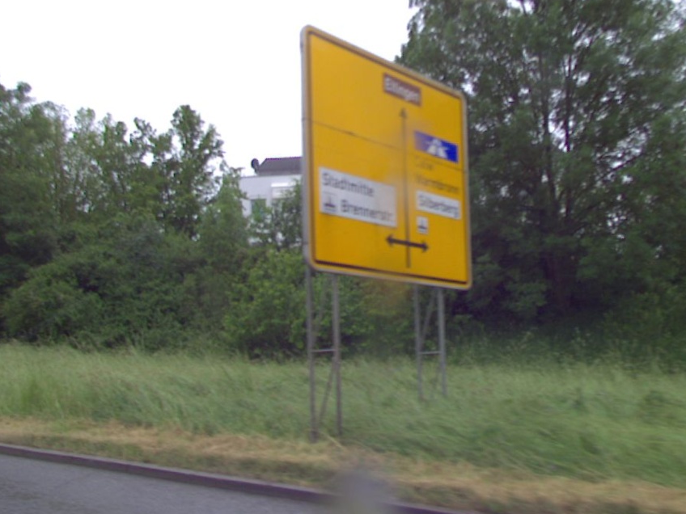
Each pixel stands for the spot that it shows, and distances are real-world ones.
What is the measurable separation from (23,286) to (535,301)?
56.4ft

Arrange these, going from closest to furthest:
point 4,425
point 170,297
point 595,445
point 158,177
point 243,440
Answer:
point 595,445 → point 243,440 → point 4,425 → point 170,297 → point 158,177

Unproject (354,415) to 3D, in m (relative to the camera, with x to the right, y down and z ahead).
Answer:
(0.12, 1.67, 8.63)

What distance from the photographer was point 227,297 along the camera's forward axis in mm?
27087

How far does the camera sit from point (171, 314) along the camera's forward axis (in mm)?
27253

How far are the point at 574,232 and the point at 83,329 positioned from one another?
1569cm

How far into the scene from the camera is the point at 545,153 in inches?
878

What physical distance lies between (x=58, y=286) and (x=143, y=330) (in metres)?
3.33

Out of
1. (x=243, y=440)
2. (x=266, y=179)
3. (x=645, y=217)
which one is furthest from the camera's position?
(x=266, y=179)

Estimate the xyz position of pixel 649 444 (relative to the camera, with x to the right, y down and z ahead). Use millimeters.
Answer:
(2524, 1508, 6595)

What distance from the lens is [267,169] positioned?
6140cm

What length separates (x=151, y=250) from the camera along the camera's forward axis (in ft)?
92.3

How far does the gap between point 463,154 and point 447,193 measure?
53 centimetres

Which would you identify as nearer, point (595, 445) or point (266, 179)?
point (595, 445)

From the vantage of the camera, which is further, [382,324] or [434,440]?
[382,324]

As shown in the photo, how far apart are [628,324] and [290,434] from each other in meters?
15.6

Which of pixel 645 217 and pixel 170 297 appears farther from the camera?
pixel 170 297

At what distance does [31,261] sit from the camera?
94.4 ft

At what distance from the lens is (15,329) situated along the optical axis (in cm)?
2548

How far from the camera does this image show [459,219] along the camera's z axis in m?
10.2

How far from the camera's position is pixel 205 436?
9.16 meters

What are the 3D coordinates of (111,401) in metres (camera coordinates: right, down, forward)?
(-3.13, 1.89, 10.74)

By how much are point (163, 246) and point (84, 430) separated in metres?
23.3
